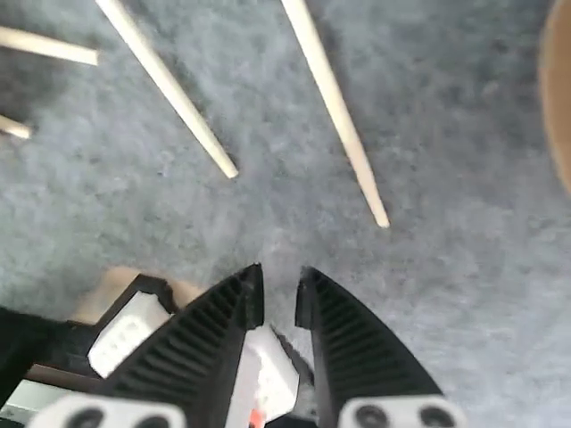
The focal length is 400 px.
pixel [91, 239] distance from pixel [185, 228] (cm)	4.6
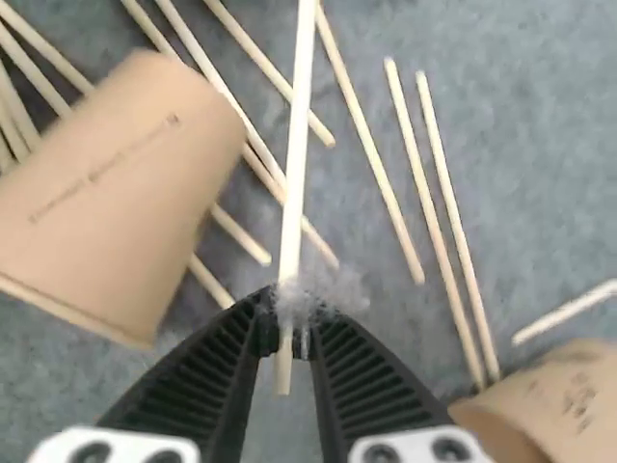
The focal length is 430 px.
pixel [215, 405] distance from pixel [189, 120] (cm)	9.4
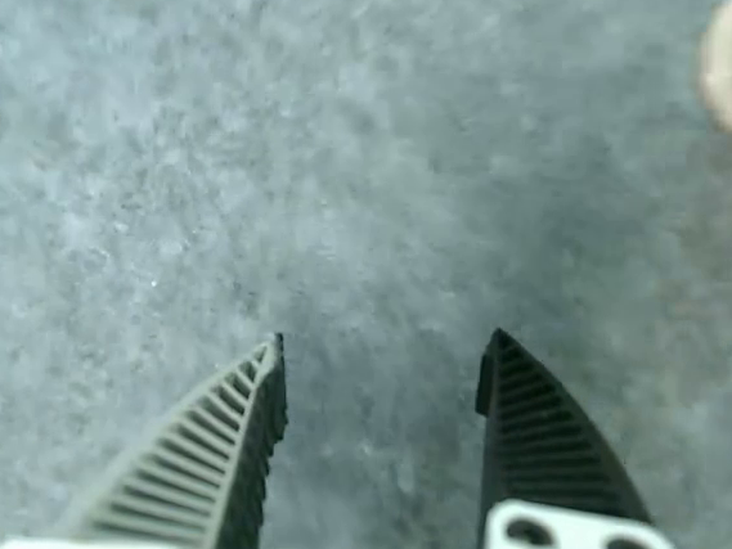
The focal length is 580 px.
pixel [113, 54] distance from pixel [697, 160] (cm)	12.5
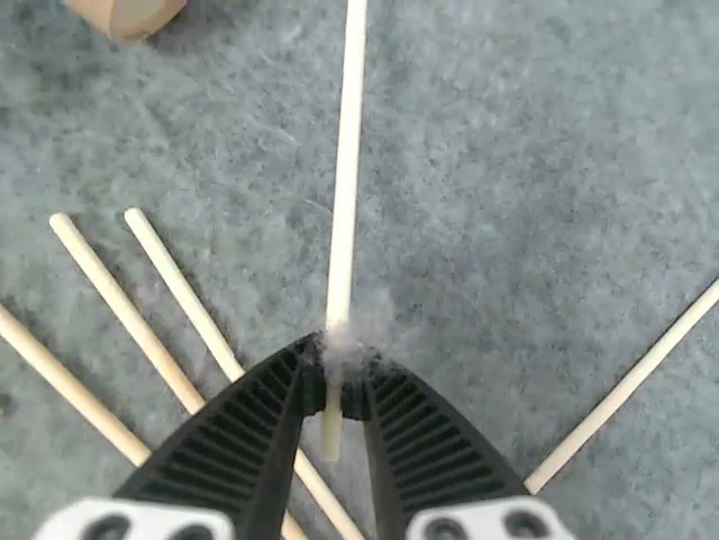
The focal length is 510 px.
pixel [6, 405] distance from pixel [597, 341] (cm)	20.9
